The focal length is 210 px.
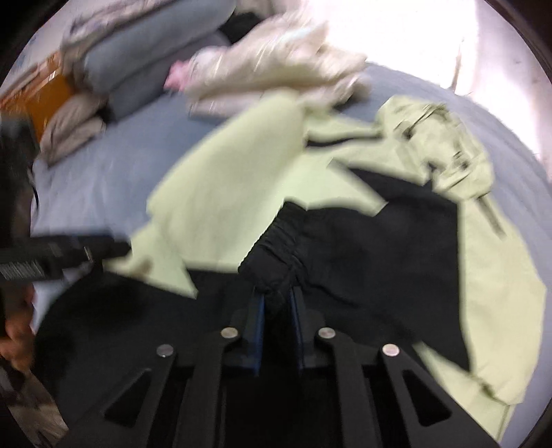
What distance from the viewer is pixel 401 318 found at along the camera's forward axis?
14.2 cm

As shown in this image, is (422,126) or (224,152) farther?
(422,126)

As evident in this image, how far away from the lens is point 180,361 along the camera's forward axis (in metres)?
0.06

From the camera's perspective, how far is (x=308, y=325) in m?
0.09

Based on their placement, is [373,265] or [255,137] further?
[255,137]

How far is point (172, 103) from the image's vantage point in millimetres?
468

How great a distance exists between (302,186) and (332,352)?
0.19 metres

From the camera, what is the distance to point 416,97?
0.39 meters

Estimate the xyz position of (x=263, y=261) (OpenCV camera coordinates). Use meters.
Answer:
(-0.010, 0.017, 0.153)

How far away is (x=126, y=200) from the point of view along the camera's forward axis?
253 mm

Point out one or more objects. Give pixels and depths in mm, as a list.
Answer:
- gathered black cuff (272, 261): 154 mm

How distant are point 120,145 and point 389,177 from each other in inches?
22.11

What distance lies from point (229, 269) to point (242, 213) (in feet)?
0.19

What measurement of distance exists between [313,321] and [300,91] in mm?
339

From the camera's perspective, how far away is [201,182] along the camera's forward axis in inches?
7.36

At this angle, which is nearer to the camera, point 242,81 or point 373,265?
point 373,265

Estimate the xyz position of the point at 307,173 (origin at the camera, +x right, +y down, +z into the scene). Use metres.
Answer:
(0.036, -0.076, 0.240)

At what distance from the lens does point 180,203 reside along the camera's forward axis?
17.7cm
